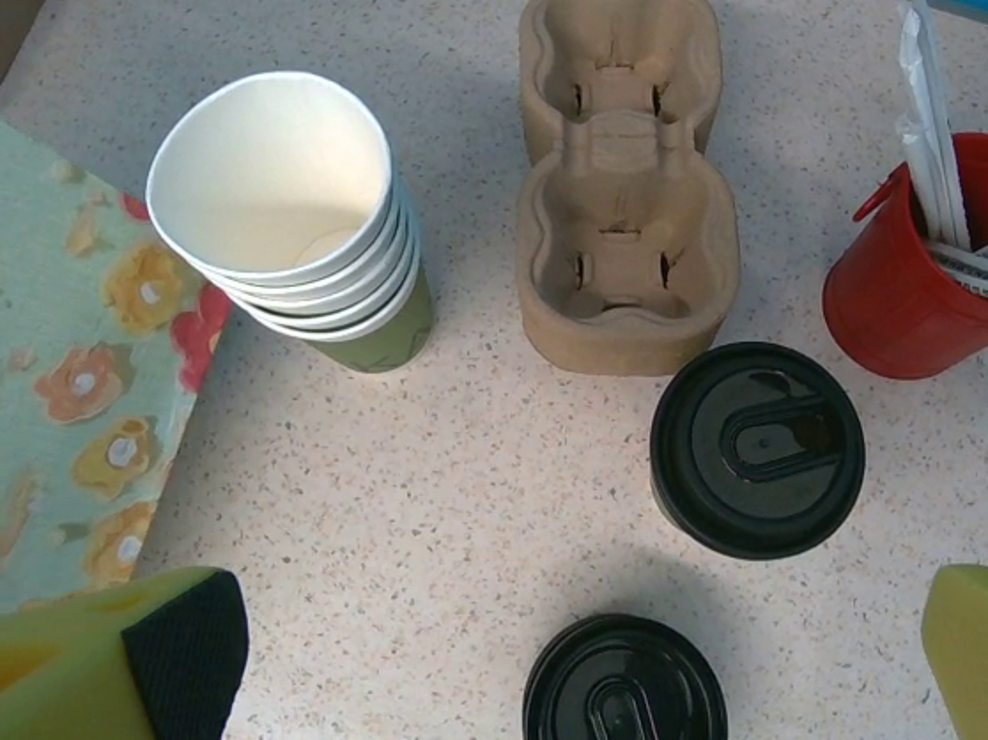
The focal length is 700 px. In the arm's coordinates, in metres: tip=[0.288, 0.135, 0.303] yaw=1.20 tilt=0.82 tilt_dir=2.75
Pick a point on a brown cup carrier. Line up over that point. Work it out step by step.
Brown cup carrier: at (617, 177)
Going straight down, the gripper lands at: (566, 601)
Offset right in the picture ~ 0.025 m
Offset up in the picture ~ 0.198 m
Picture right, in the arm's axes = (cos(yaw), sin(yaw)) = (cos(1.20), sin(1.20)) = (0.362, 0.932)
Picture up, in the arm's axes = (-sin(yaw), cos(yaw)) = (-0.932, 0.362)
Move = offset right * picture right + offset up * picture up = 0.025 * (0.362, 0.932) + 0.198 * (-0.932, 0.362) = (-0.175, 0.095) m
New position = tip + move = (0.288, 0.135) + (-0.175, 0.095) = (0.113, 0.230) m
Length of the move = sqrt((-0.175)**2 + 0.095**2) = 0.199 m
Lined up before the move (within 0.02 m)? 0.199 >= 0.02, so no
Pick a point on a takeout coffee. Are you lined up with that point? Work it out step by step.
Takeout coffee: at (758, 447)
Going straight down, the gripper lands at: (566, 601)
Offset right in the picture ~ 0.075 m
Offset up in the picture ~ 0.057 m
Picture right, in the arm's axes = (cos(yaw), sin(yaw)) = (cos(1.20), sin(1.20)) = (0.362, 0.932)
Picture up, in the arm's axes = (-sin(yaw), cos(yaw)) = (-0.932, 0.362)
Move = offset right * picture right + offset up * picture up = 0.075 * (0.362, 0.932) + 0.057 * (-0.932, 0.362) = (-0.026, 0.091) m
New position = tip + move = (0.288, 0.135) + (-0.026, 0.091) = (0.262, 0.226) m
Length of the move = sqrt((-0.026)**2 + 0.091**2) = 0.095 m
Lined up (within 0.02 m)? 0.095 >= 0.02, so no
